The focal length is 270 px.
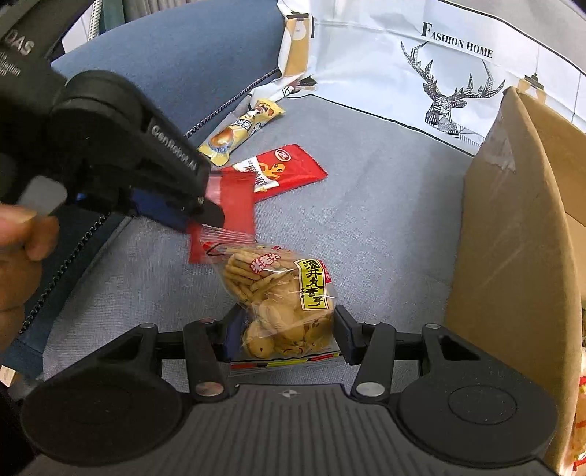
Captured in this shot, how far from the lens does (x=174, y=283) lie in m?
0.201

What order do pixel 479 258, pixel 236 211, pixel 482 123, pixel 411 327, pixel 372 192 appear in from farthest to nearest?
pixel 482 123 > pixel 372 192 > pixel 236 211 > pixel 411 327 > pixel 479 258

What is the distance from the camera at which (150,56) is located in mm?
183

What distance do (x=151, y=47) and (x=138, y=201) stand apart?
0.161m

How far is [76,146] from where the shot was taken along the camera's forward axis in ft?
0.262

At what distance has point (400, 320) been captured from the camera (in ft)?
0.609

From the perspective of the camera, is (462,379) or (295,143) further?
(295,143)

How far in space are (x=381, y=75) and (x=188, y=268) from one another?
42.0 centimetres

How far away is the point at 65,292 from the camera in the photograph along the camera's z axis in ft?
0.571

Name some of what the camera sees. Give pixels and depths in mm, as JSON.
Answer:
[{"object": "cracker bag", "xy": [284, 297], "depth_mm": 126}]

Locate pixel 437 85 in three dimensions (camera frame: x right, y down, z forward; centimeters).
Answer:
(24.6, -26.9, 35.3)

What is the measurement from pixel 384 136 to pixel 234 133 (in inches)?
7.06

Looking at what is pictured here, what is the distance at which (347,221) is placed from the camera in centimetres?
23.5

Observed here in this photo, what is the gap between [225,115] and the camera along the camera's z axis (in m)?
0.312

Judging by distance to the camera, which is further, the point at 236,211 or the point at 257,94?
the point at 257,94

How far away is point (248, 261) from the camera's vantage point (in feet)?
0.449

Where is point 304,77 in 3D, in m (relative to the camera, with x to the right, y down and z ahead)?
(0.025, -0.289, 0.410)

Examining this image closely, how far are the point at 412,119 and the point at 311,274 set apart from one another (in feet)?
1.052
